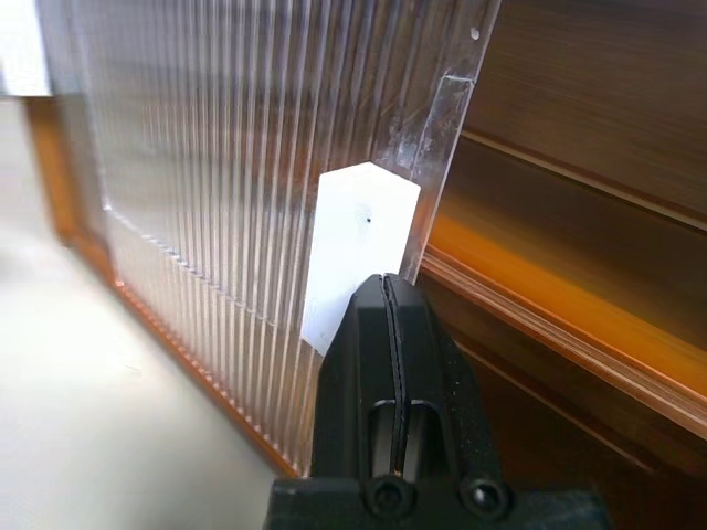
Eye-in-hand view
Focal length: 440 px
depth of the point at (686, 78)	4.9 inches
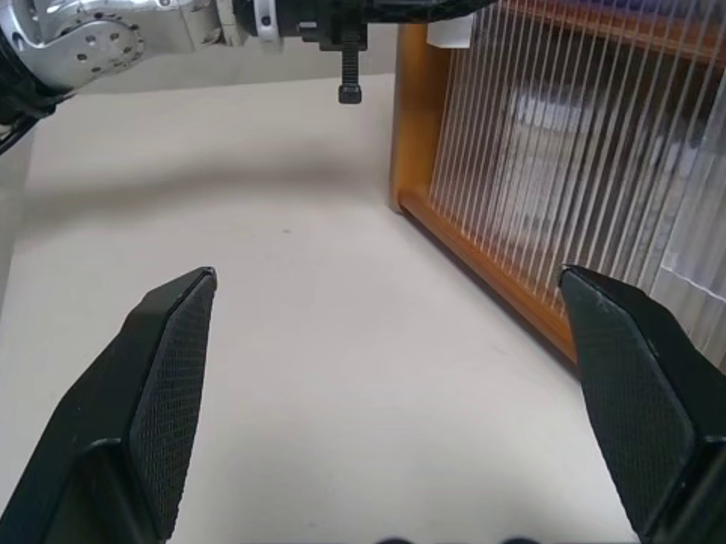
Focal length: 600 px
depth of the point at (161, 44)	12.0 inches
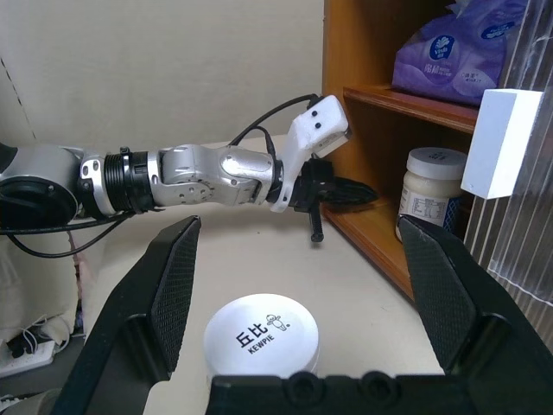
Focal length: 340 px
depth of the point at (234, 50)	37.3 inches
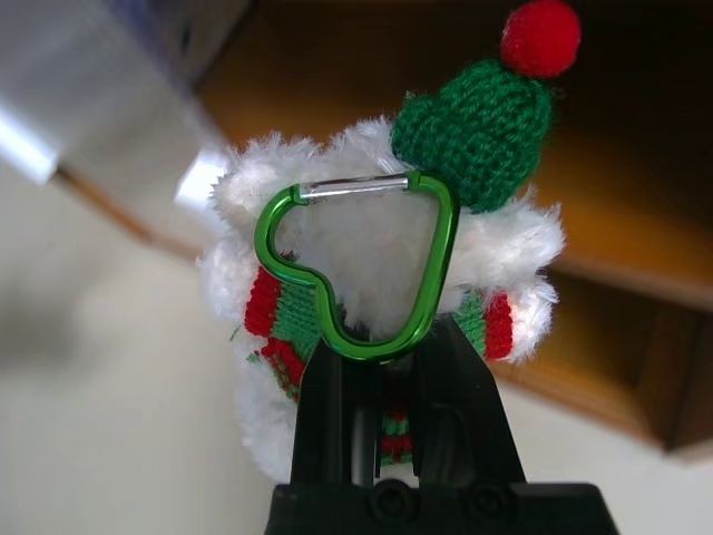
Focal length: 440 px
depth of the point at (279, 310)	4.2 inches
